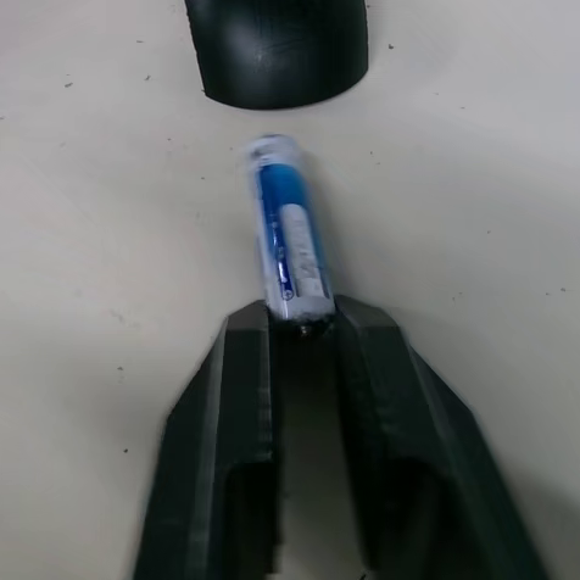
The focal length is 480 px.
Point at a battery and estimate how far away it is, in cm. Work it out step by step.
Pixel: (289, 245)
Edge pixels: (258, 236), (313, 223)
Size in pixels = sqrt((313 - 258)^2 + (236 - 223)^2) = 57 px
Actual size ≈ 1.2 cm
Distance from the camera = focal length * actual size / size in pixels = 480 * 1.2 / 57 = 10.1 cm
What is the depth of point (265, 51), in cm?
13.0
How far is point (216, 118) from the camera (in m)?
0.139
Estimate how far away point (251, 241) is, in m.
0.114
